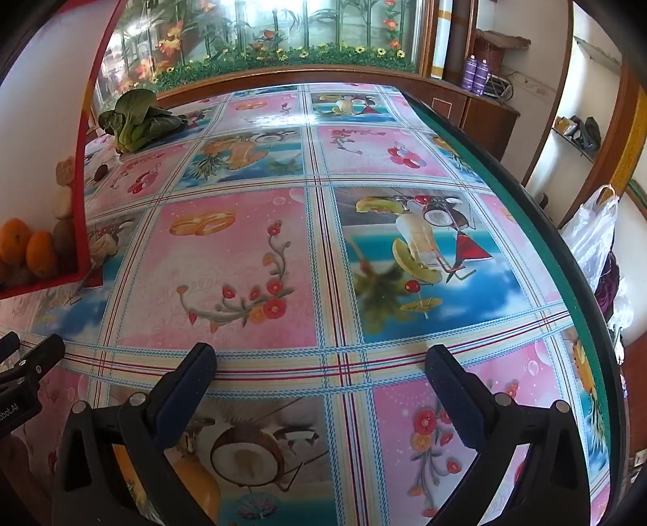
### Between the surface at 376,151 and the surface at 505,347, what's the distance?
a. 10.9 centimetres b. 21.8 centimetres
b

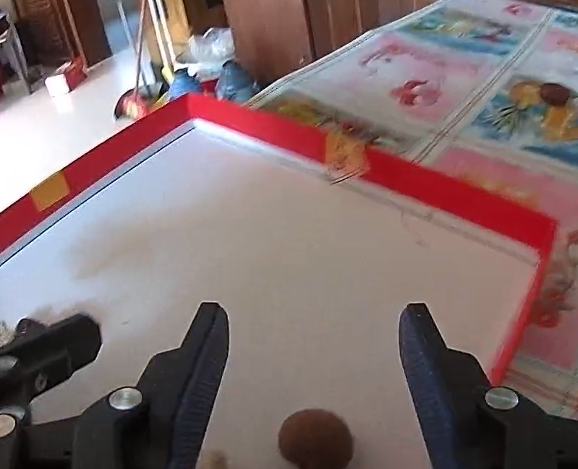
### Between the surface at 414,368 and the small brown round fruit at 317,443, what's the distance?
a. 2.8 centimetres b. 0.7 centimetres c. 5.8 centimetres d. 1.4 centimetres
c

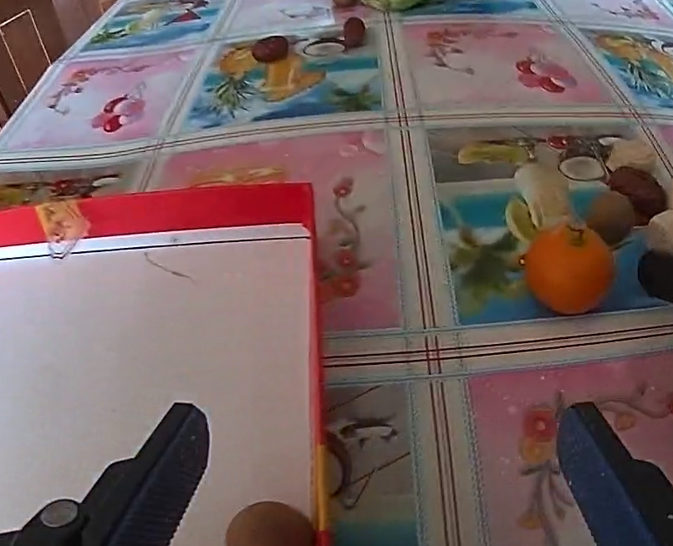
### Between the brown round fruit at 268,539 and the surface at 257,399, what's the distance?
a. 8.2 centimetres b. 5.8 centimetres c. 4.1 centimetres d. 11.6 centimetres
b

